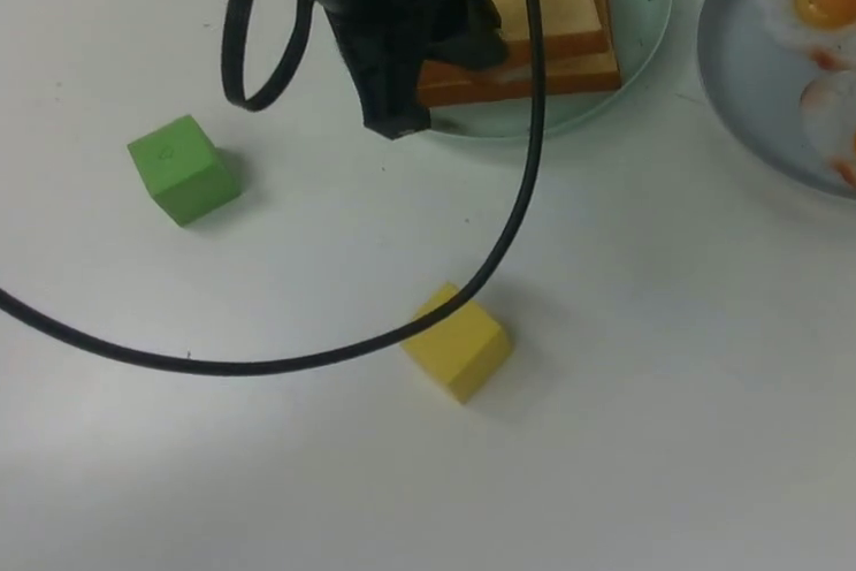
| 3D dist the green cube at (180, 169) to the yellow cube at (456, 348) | 16.7 centimeters. |
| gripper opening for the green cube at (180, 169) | 3.7 centimeters. |
